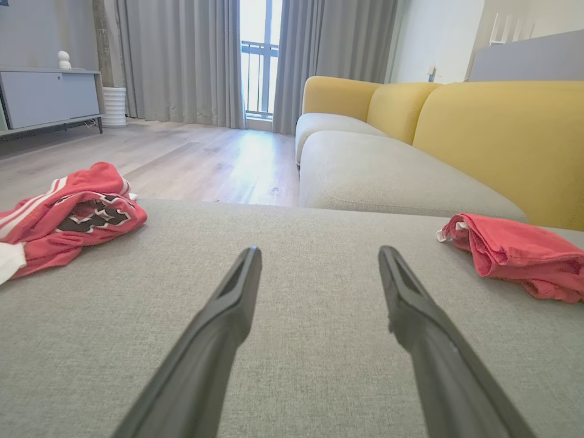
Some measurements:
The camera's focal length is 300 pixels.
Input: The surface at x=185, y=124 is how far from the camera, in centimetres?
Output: 366.4
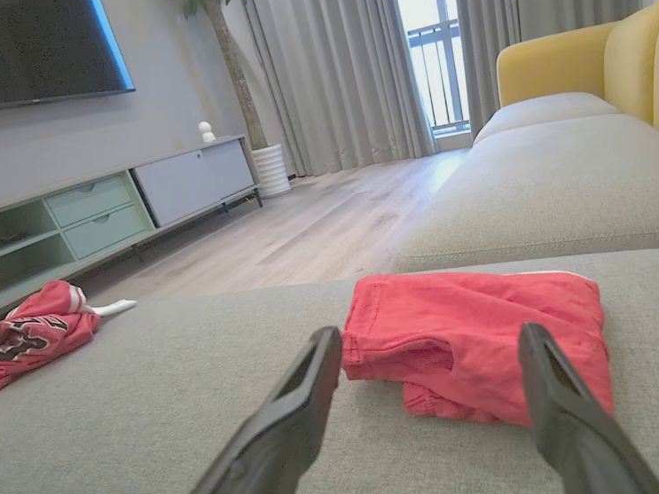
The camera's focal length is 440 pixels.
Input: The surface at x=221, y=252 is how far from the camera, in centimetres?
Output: 243.5
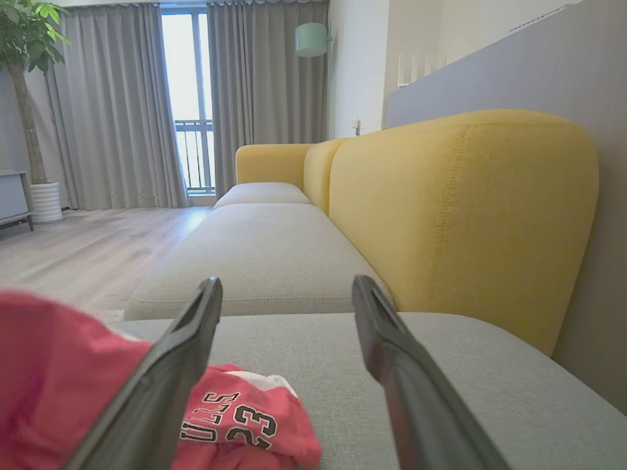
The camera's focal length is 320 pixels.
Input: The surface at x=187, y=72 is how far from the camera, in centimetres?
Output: 353.2
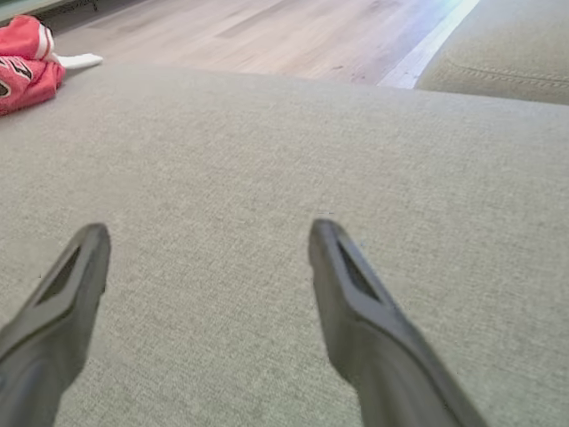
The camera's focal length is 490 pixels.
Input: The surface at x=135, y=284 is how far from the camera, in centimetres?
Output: 22.7
